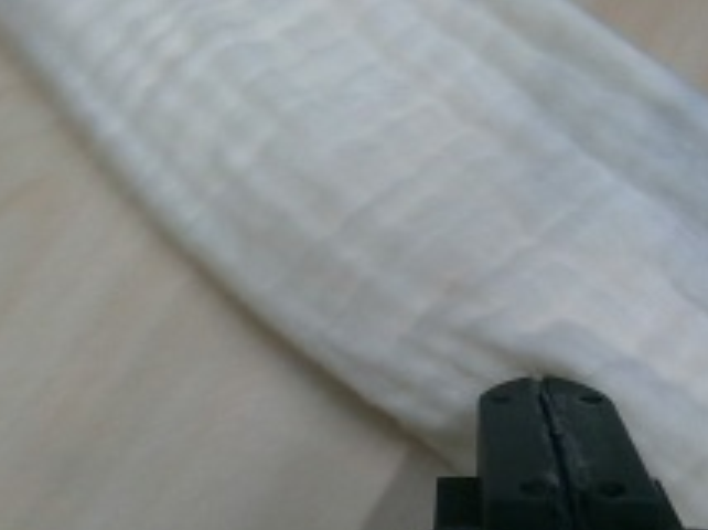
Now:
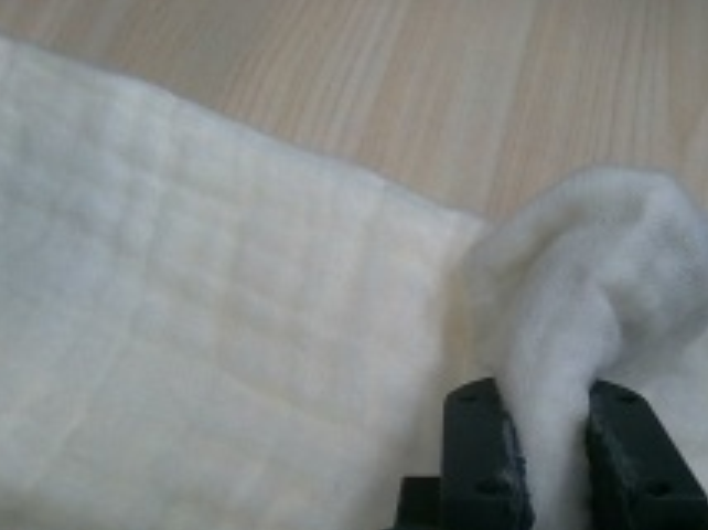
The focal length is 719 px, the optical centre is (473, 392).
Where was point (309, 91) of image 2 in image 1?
[661, 34]
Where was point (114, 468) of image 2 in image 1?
[452, 329]
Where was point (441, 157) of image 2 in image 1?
out of view
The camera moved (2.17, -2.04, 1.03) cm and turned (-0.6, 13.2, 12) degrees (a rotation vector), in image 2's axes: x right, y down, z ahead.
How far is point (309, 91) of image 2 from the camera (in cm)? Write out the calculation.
In image 1: (661, 34)
Lens distortion: small
With the camera's turn undone = (661, 34) rotated by (0.6, -13.2, -12) degrees = (416, 18)
Disparity in x = 416 − 309 = 107 px
Pixels from centre = 416 − 473 = -57 px
Depth = (focal length × move right − pixels from centre × move ahead) / disparity = (719 × 2.17 − (-57) × 1.03) / 107 = (1560.23 − (-58.71)) / 107 = 1618.94 / 107 = 15.1 cm
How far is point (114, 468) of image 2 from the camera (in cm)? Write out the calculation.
In image 1: (452, 329)
Lens distortion: small
With the camera's turn undone = (452, 329) rotated by (0.6, -13.2, -12) degrees = (269, 343)
Disparity in x = 269 − 114 = 155 px
Pixels from centre = 269 − 473 = -204 px
Depth = (focal length × move right − pixels from centre × move ahead) / disparity = (719 × 2.17 − (-204) × 1.03) / 155 = (1560.23 − (-210.12)) / 155 = 1770.35 / 155 = 11.4 cm
